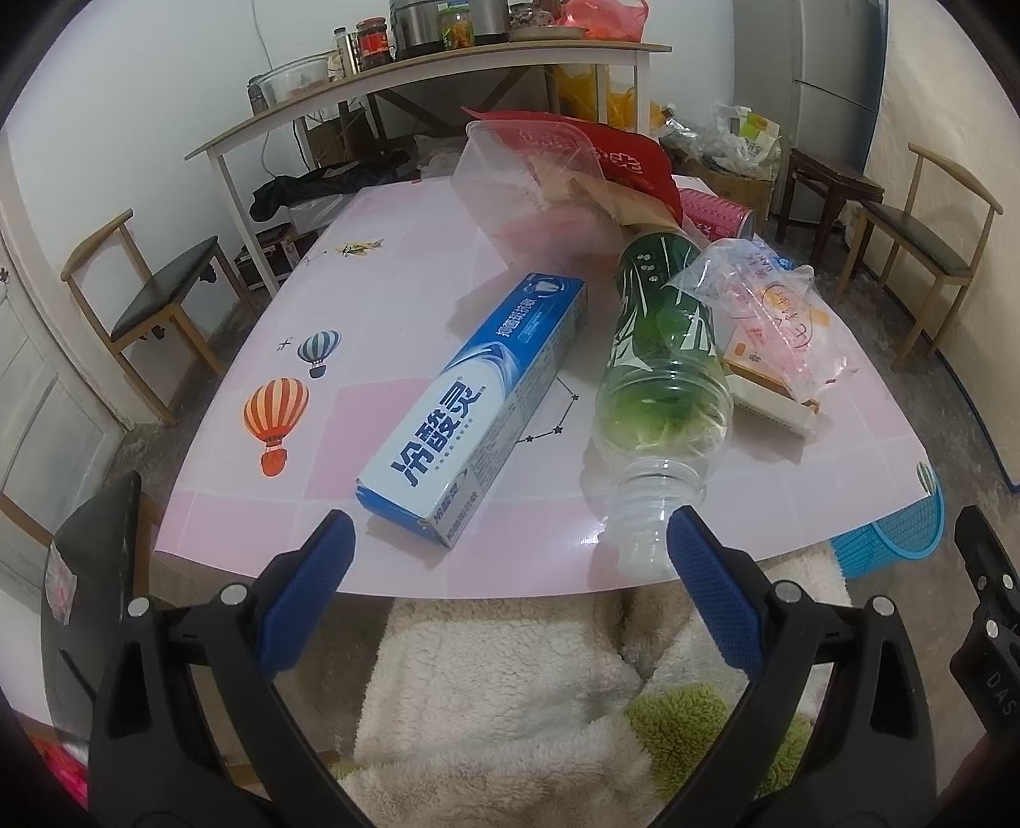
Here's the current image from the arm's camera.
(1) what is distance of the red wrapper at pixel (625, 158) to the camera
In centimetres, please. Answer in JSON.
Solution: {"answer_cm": 19.5}
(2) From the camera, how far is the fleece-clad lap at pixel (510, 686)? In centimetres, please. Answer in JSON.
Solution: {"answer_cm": 17.9}
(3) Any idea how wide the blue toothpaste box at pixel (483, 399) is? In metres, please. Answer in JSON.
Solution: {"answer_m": 0.057}
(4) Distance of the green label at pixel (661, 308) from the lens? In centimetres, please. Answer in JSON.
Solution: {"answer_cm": 20.3}
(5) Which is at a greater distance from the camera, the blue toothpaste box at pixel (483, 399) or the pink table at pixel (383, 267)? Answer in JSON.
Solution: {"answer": "pink table"}
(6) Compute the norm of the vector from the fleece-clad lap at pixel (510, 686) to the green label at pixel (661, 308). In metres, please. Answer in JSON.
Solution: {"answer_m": 0.229}
